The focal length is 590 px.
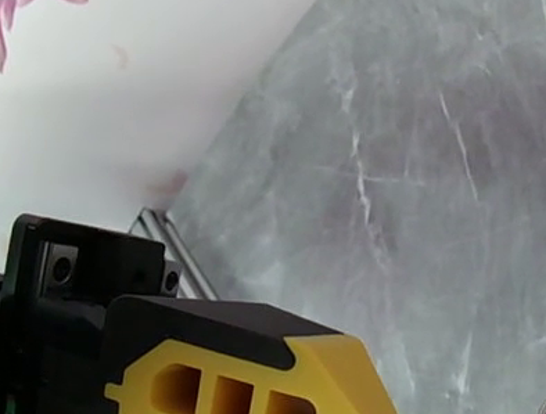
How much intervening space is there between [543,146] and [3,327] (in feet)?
1.309

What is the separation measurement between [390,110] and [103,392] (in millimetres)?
468

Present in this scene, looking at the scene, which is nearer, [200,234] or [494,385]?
[494,385]

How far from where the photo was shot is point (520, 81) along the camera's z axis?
45.1 cm

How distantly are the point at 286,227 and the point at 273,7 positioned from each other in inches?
12.84

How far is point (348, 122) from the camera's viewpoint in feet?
1.888

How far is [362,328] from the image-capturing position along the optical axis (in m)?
0.468

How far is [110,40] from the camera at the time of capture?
672 mm

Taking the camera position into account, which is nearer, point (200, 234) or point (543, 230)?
point (543, 230)

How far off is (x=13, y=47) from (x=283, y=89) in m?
0.333

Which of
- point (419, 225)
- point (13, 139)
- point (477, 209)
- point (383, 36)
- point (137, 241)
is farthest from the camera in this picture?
point (13, 139)

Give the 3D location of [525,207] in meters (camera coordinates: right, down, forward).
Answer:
(0.185, -0.003, 0.405)

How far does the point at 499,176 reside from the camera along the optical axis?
431 millimetres

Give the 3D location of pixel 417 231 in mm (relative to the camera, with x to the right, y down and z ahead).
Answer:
(117, 19, 466)

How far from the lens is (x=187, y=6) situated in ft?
2.278

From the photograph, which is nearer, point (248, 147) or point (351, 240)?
point (351, 240)

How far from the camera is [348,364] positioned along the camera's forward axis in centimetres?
11.5

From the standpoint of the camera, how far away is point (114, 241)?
0.145 meters

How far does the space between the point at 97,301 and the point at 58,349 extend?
1.08 inches

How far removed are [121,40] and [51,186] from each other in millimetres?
202

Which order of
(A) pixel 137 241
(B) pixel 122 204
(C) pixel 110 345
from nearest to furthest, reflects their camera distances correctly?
(C) pixel 110 345 → (A) pixel 137 241 → (B) pixel 122 204

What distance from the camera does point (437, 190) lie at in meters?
0.469

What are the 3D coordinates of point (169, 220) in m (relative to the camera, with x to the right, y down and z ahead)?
(-0.132, 0.015, 0.743)
